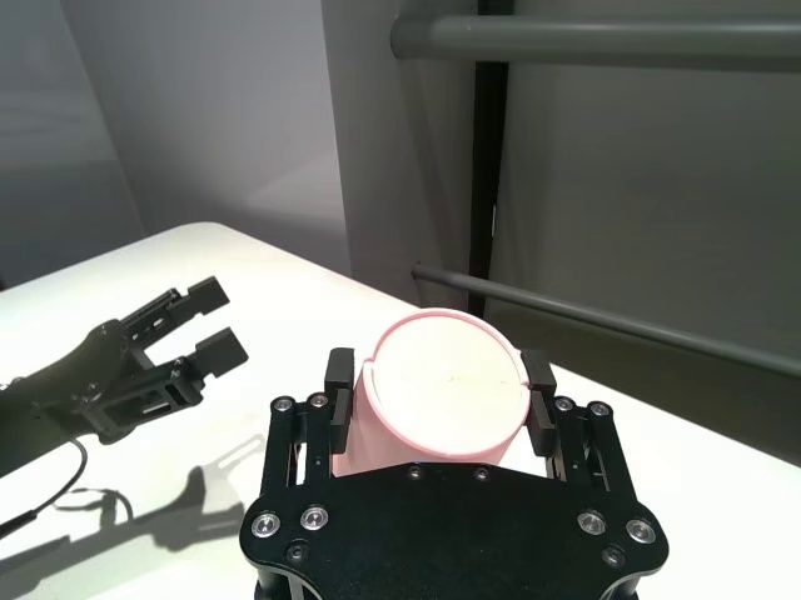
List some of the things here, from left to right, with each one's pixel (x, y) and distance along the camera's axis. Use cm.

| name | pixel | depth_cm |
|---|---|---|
| gray metal pipe | [683, 340] | 63.3 |
| gray metal pipe | [775, 44] | 42.9 |

